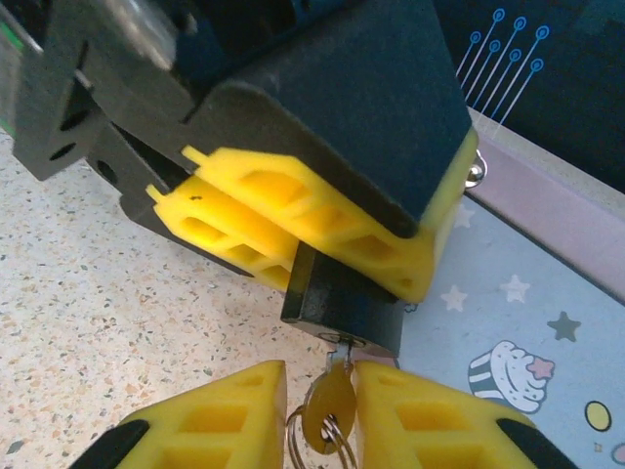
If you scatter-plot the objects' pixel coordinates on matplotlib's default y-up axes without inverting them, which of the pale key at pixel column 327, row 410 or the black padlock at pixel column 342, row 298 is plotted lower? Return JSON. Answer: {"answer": "the black padlock"}
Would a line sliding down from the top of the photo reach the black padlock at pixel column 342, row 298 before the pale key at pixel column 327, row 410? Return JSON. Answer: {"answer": "yes"}
